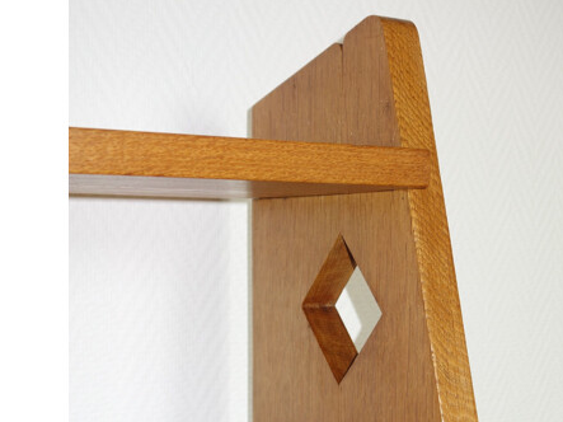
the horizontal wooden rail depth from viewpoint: 81.1 cm.
